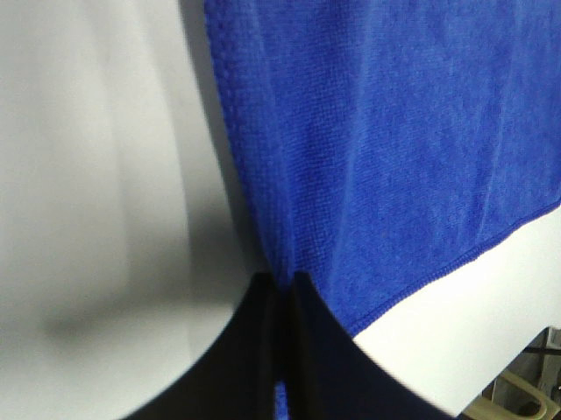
Q1. Which is more close to camera, the royal-blue rectangular microfibre towel at column 377, row 131 or pixel column 408, row 327? Reply in plain English.
A1. Looks like the royal-blue rectangular microfibre towel at column 377, row 131.

Q2. Pixel column 412, row 290 closer than 0.4 m to the lens? Write 1 for yes and 0 for no.
A2. 1

Q3. How far does the camera sit from pixel column 426, row 13? Reply in plain English.
A3. Estimated at 0.144 m.

